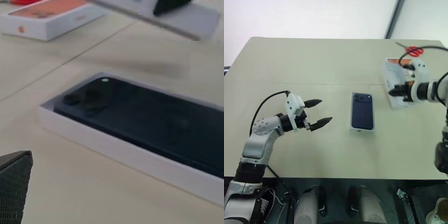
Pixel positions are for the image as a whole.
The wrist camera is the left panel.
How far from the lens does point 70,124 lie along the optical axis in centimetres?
25.9

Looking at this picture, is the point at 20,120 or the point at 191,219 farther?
the point at 20,120

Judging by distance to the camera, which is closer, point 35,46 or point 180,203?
point 180,203

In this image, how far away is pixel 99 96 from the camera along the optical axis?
0.940ft

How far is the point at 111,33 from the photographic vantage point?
50.4 centimetres

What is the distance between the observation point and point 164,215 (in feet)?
0.630

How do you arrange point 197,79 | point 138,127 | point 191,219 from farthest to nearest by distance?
1. point 197,79
2. point 138,127
3. point 191,219

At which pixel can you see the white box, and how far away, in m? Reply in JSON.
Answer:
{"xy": [137, 157], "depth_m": 0.227}

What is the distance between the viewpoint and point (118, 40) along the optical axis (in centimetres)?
47.5

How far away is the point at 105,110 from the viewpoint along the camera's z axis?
26.5 centimetres

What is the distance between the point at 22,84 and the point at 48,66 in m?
0.052

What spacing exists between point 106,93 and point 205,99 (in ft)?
0.335

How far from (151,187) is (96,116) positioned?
0.075m

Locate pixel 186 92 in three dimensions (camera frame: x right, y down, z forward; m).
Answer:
(0.077, -0.020, 0.333)

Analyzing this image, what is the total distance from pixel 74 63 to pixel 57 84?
61 mm

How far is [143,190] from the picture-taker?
0.212m

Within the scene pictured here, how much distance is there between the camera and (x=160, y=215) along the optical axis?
0.192 metres

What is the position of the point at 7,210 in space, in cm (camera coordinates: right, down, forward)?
(-2.7, 2.5, 7.9)
